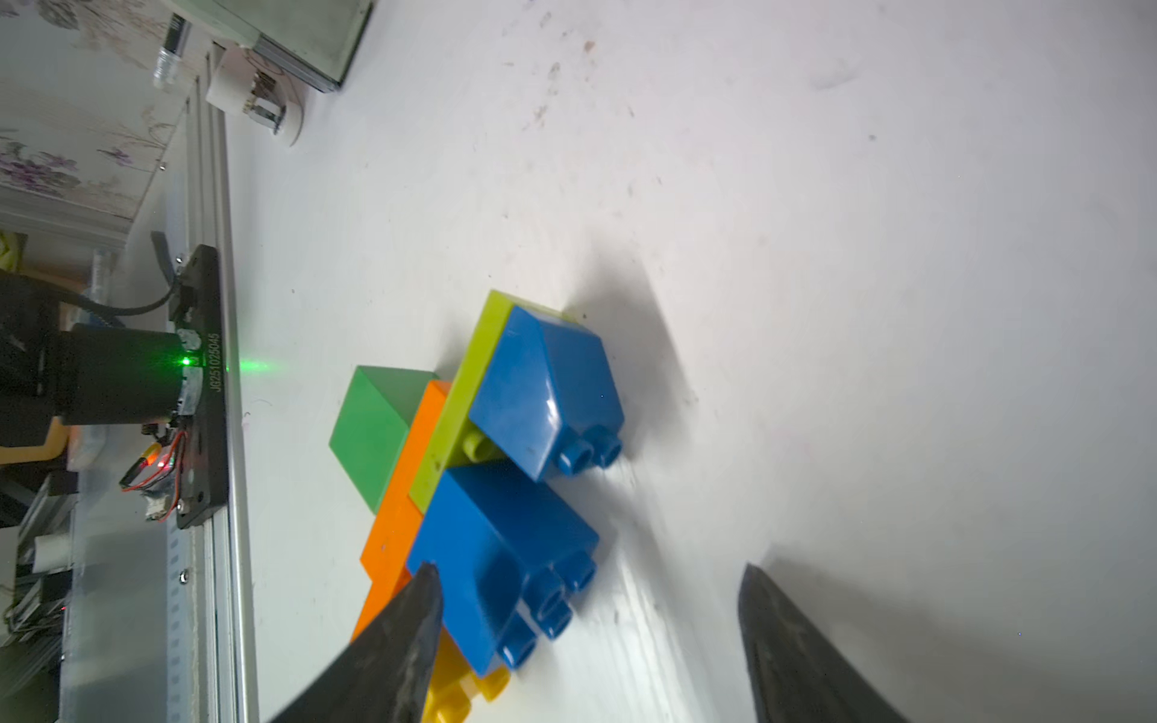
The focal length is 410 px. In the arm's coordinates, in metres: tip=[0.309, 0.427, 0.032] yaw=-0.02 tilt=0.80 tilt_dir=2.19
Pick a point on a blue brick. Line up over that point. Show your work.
Blue brick: pixel (501, 544)
Where the gripper would land: (628, 561)
Gap right in the image ≈ -0.018 m
Gap up in the image ≈ 0.009 m
Image right, in the arm's axes = (cos(yaw), sin(yaw)) = (cos(-0.02), sin(-0.02)) = (1.000, -0.020)
Image up, in the arm's axes = (-sin(yaw), cos(yaw)) = (0.020, 1.000)
Move = gap right × image right + gap up × image up = -0.018 × (1.000, -0.020) + 0.009 × (0.020, 1.000) = (-0.018, 0.009) m
Goal = tip + move = (0.309, 0.427) + (-0.018, 0.009) = (0.291, 0.436) m
Length of the move = √((-0.018)² + 0.009²) = 0.02012 m
Already lined up (within 0.02 m)? 0.02012 ≥ 0.02, so no
